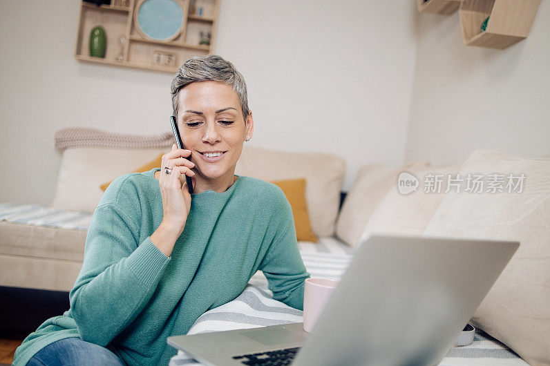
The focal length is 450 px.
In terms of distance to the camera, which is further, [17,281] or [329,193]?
[329,193]

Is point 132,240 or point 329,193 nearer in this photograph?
point 132,240

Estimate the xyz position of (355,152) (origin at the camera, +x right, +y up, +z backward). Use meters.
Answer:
(0.53, 0.20, -2.95)

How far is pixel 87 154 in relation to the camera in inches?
101

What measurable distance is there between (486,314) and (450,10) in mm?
1967

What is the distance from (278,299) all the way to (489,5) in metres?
1.56

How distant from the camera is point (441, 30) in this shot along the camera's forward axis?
2526 millimetres

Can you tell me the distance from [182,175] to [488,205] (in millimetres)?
661

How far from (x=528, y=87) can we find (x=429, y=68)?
1083mm

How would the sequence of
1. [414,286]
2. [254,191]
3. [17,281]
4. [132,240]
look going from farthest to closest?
1. [17,281]
2. [254,191]
3. [132,240]
4. [414,286]

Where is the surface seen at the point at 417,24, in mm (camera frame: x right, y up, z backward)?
(944, 1049, -2948)

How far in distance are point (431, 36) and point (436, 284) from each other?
8.16ft

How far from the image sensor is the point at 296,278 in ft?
3.56

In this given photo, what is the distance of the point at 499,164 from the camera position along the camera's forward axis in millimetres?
1075

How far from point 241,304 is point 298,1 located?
7.96 ft

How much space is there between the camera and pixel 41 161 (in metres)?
2.80

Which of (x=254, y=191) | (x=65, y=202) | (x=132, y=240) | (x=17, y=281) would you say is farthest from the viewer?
(x=65, y=202)

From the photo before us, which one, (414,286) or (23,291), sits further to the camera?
(23,291)

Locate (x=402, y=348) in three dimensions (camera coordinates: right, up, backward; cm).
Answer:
(16, -21, -56)

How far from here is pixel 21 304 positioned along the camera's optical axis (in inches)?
73.7

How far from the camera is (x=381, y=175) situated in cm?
236

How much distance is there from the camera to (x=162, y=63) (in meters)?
2.82

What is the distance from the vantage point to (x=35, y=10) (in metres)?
2.75
